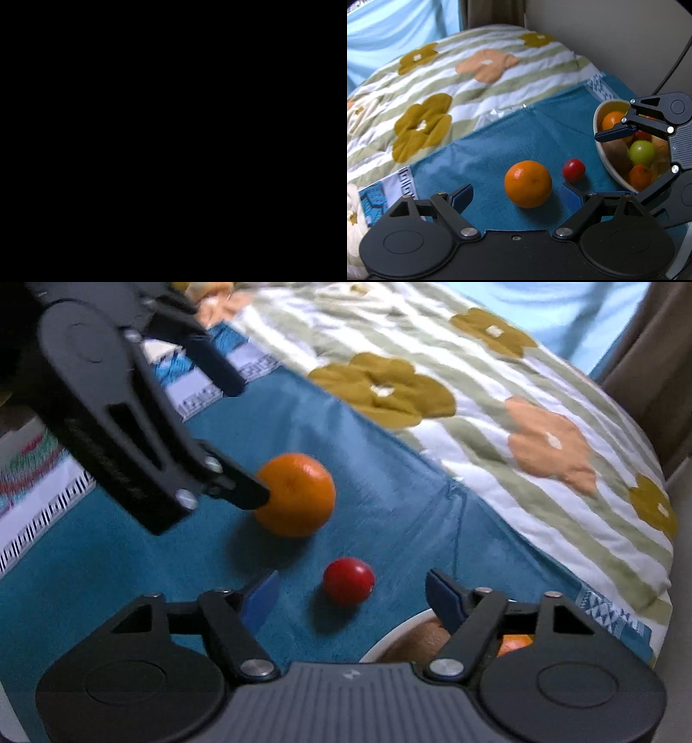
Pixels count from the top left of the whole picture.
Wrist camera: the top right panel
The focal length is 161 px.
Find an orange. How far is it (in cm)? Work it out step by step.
Pixel: (528, 184)
Endpoints: (504, 190), (551, 178)
Apparent size = √((551 − 504)² + (190 − 178)²) = 49 px
Physical size ≈ 5.6 cm
Depth = focal length × physical size / apparent size = 161 × 5.6 / 49 = 18.4 cm
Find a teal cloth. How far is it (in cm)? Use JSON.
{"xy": [481, 155], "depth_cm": 23.5}
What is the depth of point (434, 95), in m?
0.540
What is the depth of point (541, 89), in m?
0.584
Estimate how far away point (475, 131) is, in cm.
25.6
